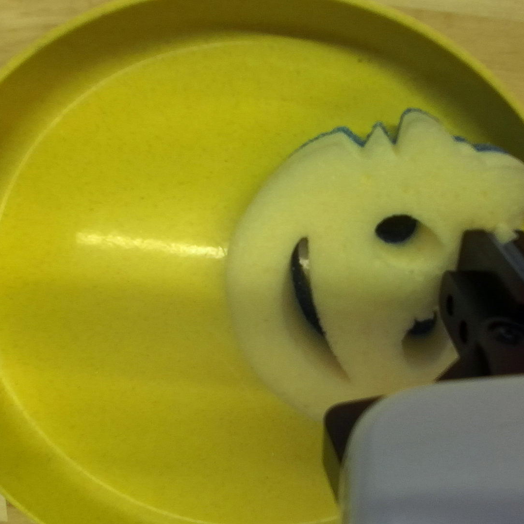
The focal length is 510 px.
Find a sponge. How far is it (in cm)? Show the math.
Location: (335, 214)
Edges: (287, 400), (435, 119)
Size in pixels = √((435 − 287)² + (400 − 119)²) = 318 px
True size ≈ 10.4 cm
Depth = focal length × true size ÷ size in pixels = 510 × 10.4 ÷ 318 = 16.7 cm
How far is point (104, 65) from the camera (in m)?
0.177
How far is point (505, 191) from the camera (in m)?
0.145
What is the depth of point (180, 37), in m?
0.174
